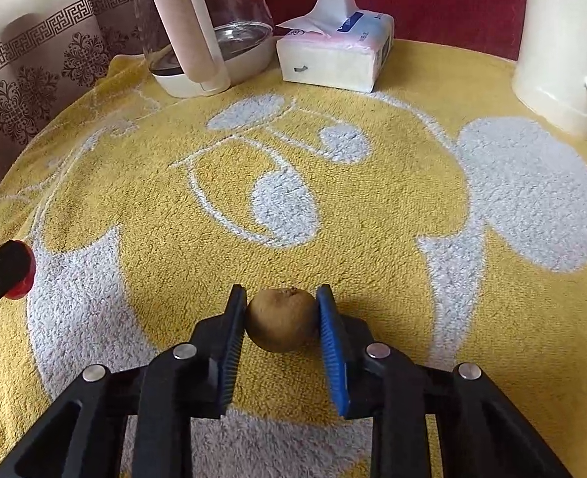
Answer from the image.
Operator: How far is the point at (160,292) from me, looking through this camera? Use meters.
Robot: ~0.150 meters
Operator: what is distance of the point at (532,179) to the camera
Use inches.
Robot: ~6.3 inches
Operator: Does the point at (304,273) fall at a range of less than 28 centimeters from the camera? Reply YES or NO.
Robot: YES
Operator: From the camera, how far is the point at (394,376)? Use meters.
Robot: ~0.070 meters
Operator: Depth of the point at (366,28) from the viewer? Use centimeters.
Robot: ~23.1 centimeters
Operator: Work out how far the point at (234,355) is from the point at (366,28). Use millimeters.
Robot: ~287 millimeters
